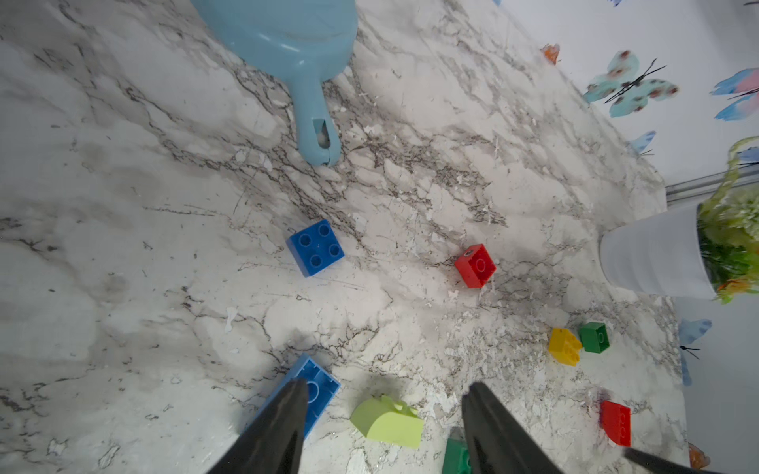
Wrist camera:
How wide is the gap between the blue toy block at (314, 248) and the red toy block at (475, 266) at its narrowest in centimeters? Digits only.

13

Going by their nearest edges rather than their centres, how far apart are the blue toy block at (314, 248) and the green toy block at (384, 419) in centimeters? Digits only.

10

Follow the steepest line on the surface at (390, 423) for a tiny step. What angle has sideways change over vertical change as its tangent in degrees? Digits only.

88

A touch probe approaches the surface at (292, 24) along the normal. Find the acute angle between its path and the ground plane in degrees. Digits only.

86

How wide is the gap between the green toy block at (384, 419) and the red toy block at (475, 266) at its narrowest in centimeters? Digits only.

12

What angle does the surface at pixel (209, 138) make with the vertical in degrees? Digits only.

90

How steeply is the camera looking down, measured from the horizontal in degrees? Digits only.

61

